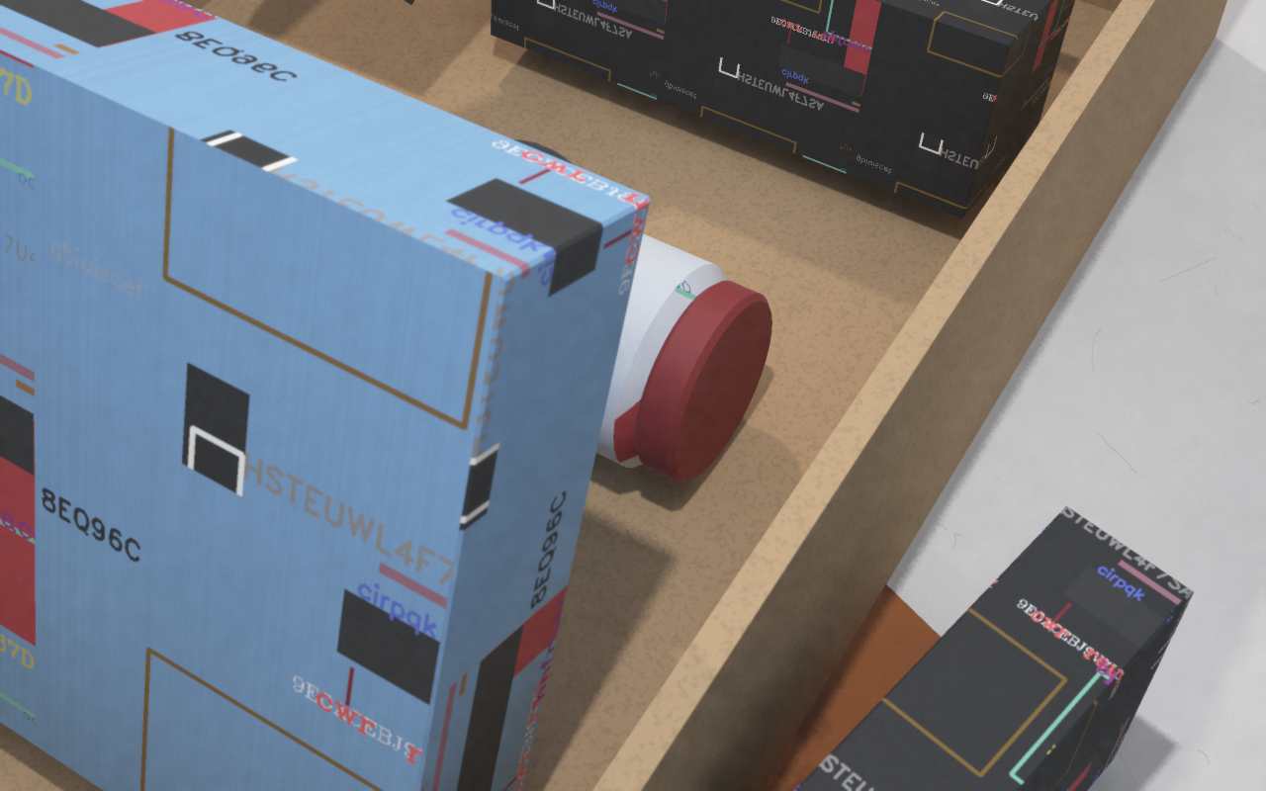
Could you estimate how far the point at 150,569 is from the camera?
1.298ft

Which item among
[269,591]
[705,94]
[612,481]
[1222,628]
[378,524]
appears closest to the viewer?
[378,524]

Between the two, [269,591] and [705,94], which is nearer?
[269,591]

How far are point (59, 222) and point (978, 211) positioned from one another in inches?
14.24

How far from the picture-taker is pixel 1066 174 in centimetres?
49.0

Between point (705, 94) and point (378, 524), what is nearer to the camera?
point (378, 524)

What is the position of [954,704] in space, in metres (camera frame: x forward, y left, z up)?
(0.376, -0.077, -0.074)

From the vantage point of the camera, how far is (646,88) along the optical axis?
0.63 meters

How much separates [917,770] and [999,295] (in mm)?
166

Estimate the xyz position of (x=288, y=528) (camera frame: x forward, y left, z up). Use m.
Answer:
(0.364, 0.080, -0.031)

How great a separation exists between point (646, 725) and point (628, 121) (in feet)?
1.14

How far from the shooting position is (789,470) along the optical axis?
0.54 m

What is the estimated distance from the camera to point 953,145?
0.57 metres

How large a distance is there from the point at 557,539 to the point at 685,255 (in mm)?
150

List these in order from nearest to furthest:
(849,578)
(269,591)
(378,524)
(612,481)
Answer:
(378,524)
(269,591)
(849,578)
(612,481)

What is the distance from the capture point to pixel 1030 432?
545mm

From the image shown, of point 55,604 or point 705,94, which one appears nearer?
point 55,604

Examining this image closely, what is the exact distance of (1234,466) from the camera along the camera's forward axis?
1.752ft

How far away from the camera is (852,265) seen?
59.2 cm

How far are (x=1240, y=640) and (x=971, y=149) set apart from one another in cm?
19.2

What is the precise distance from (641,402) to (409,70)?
24.8 cm

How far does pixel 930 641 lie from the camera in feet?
1.62

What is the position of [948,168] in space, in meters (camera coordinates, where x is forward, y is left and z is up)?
(0.573, -0.115, 0.083)
